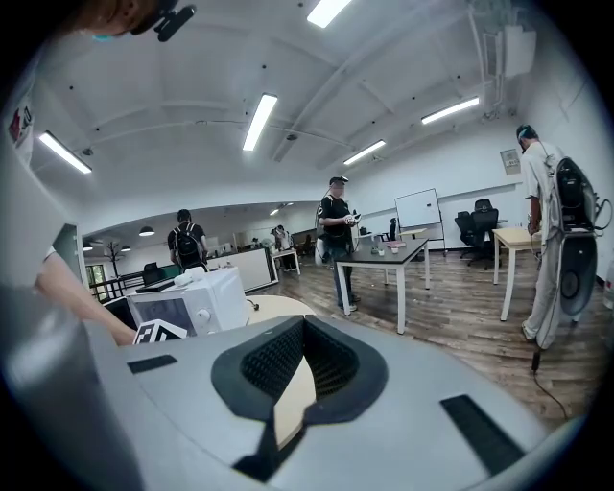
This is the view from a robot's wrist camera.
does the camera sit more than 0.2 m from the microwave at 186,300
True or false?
True.
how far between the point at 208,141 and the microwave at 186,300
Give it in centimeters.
~399.9 cm.
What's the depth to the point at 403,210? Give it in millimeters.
~3926 mm.
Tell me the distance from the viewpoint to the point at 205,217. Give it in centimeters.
~458.4 cm.
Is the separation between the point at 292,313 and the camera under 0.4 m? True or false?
False.
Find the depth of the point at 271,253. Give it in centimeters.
~447.6 cm.
